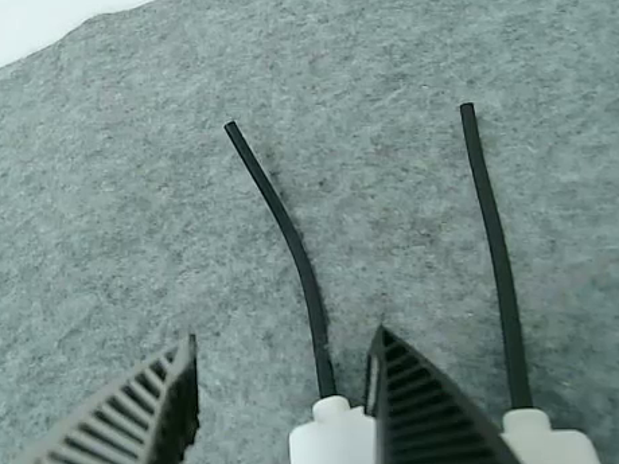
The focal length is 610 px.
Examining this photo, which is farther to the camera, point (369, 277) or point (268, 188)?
point (268, 188)

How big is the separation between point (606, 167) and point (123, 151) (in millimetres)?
220

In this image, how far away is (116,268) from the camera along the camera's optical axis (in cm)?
26.0

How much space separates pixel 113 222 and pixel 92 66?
0.142m

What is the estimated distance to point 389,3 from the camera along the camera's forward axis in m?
0.328

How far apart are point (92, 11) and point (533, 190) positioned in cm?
32.0

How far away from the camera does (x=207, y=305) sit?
235 millimetres

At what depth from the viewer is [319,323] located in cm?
21.3

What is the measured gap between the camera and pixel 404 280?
0.718 feet

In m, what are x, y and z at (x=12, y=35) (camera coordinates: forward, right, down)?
(0.405, -0.202, -0.134)

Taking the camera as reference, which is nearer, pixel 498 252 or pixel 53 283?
pixel 498 252

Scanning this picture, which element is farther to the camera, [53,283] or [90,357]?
[53,283]

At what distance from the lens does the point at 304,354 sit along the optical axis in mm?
211

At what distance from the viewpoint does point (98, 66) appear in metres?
0.370

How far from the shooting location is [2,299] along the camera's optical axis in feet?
0.883

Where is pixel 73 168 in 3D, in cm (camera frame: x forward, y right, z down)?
(31.4, -12.5, -3.4)

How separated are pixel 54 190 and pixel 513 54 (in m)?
0.230

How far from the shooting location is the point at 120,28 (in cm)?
39.3

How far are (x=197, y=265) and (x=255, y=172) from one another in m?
0.046

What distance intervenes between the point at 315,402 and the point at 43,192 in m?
0.194

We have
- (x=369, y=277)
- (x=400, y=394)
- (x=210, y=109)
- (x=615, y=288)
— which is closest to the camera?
(x=400, y=394)

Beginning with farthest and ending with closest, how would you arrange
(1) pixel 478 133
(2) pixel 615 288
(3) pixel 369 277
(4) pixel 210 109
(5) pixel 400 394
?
(4) pixel 210 109 > (1) pixel 478 133 > (3) pixel 369 277 > (2) pixel 615 288 > (5) pixel 400 394

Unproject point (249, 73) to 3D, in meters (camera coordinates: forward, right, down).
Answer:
(0.325, -0.032, -0.085)
